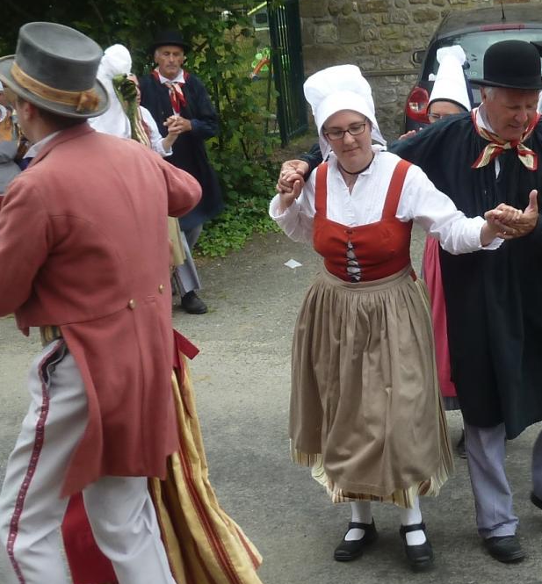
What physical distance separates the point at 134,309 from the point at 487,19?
8545 millimetres

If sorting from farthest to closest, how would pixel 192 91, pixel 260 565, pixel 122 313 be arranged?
pixel 192 91, pixel 260 565, pixel 122 313

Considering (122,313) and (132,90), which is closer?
(122,313)

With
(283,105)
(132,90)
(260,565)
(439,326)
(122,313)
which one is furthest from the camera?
(283,105)

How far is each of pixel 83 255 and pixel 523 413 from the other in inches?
72.9

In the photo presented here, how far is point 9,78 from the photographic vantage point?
3105mm

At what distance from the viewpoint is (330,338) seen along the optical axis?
13.6 feet

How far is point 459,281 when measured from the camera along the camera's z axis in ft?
13.5

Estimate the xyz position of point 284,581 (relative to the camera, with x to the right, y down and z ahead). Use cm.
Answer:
(5, 109, 422)

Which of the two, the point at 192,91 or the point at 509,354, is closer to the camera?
the point at 509,354

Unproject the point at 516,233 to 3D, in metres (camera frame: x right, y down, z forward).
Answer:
(0.81, -0.19, 3.71)

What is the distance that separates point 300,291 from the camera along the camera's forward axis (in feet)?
27.1

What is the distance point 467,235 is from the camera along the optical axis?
3.87 metres

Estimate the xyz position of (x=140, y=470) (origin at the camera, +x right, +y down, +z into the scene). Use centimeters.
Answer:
(-37, 51, 323)

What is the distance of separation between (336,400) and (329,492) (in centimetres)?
35

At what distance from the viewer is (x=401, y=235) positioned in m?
4.06

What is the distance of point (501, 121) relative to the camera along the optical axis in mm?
3971

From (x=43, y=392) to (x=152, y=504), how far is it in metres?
0.55

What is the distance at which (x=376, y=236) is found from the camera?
13.2 ft

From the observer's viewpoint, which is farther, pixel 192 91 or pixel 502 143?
pixel 192 91

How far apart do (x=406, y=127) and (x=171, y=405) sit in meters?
6.40

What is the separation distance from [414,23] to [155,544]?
474 inches

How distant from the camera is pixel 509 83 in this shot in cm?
387
